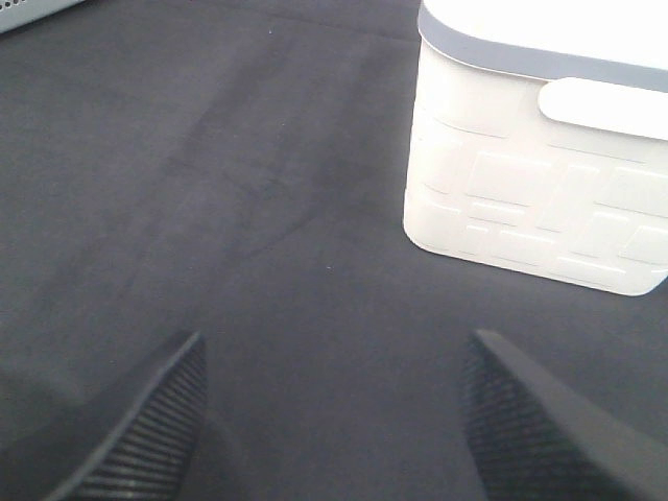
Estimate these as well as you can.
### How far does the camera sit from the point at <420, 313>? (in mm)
Somewhere near 411 mm.

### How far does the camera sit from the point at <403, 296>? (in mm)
Somewhere near 420 mm.

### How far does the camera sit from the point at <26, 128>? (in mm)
Somewhere near 521 mm.

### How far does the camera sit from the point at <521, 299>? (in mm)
Somewhere near 425 mm.

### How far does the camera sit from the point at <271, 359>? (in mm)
Somewhere near 379 mm.

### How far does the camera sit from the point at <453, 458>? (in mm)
Somewhere near 342 mm.

